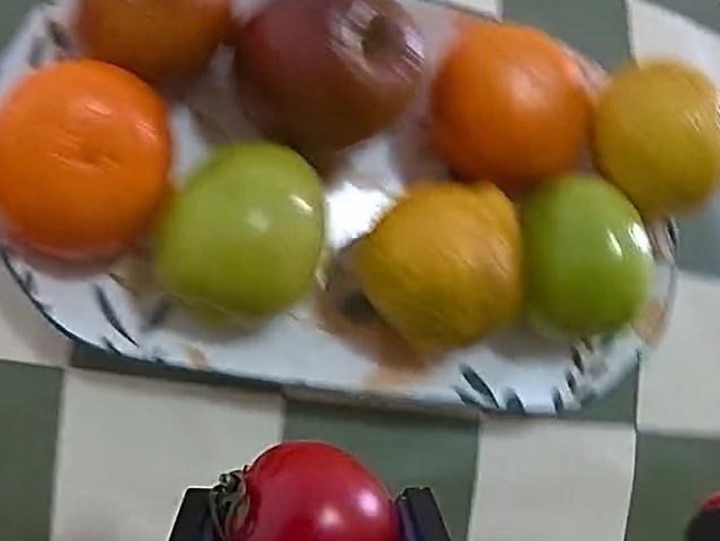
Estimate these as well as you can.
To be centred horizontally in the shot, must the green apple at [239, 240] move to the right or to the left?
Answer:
right
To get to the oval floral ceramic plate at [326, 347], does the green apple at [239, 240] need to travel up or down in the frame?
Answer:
down
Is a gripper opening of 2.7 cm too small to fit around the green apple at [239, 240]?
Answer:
yes
